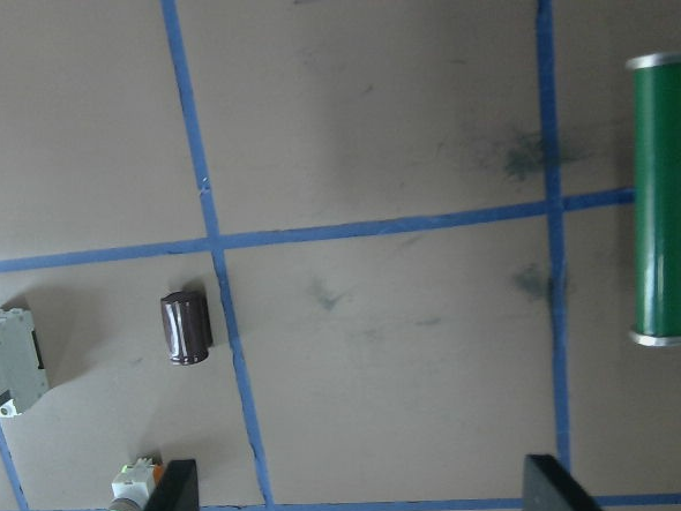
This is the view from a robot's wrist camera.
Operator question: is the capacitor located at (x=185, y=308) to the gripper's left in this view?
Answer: Yes
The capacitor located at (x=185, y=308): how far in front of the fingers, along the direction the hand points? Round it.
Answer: Approximately 9 in
